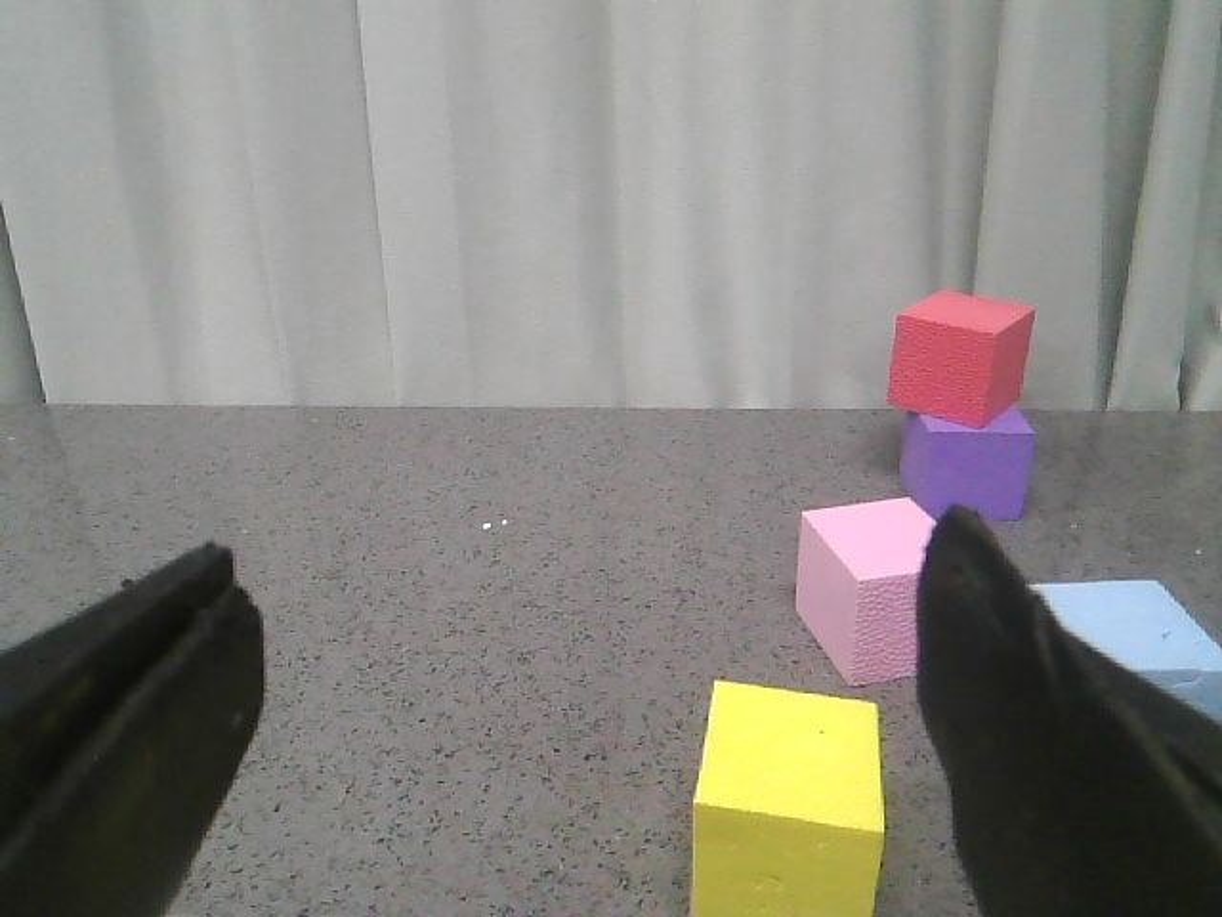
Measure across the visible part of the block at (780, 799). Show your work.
Actual size ≈ 6.0 cm
Edges: (696, 798), (883, 802)
Apparent size = √((883 − 696)² + (802 − 798)²) = 187 px
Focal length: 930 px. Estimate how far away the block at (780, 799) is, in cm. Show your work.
Distance from the camera = focal length × actual size ÷ apparent size = 930 × 6.0 ÷ 187 = 29.8 cm
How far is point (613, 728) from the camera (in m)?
0.42
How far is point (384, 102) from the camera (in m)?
0.66
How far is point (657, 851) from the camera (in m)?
0.36
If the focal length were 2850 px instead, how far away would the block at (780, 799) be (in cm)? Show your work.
Distance from the camera = focal length × actual size ÷ apparent size = 2850 × 6.0 ÷ 187 = 91.4 cm
